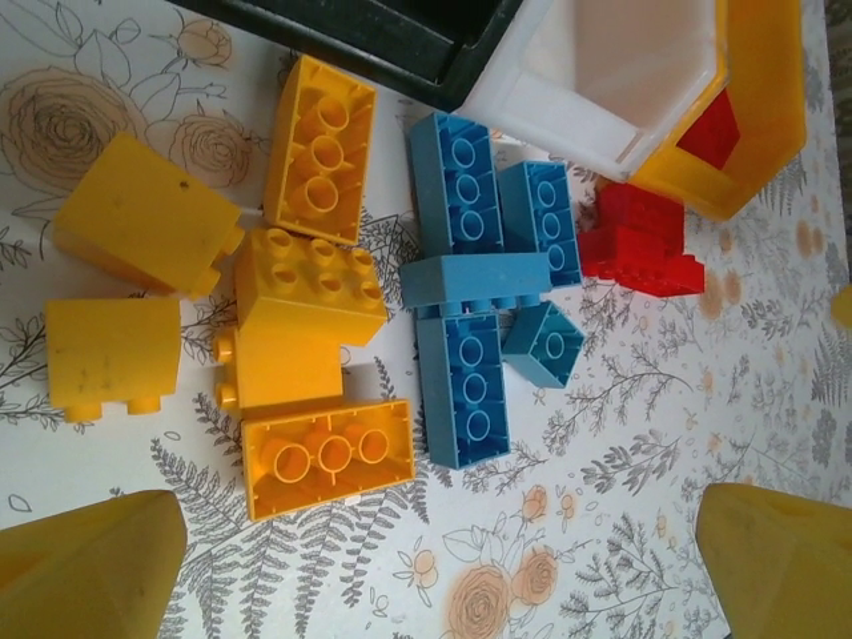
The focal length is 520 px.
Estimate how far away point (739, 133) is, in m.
0.35
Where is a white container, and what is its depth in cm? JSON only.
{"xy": [590, 80], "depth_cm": 31.2}
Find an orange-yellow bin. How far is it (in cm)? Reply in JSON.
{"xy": [764, 27], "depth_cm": 33.8}
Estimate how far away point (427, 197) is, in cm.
22.6
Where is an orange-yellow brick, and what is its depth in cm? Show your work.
Pixel: (302, 285)
Endpoints: (236, 276), (383, 296)
Size in the image = √((383 - 236)² + (296 - 276)²) = 148 px
Physical size ≈ 5.0 cm
Depth = focal length × physical size / size in the image = 520 × 5.0 / 148 = 17.6 cm
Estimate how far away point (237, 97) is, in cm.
19.2
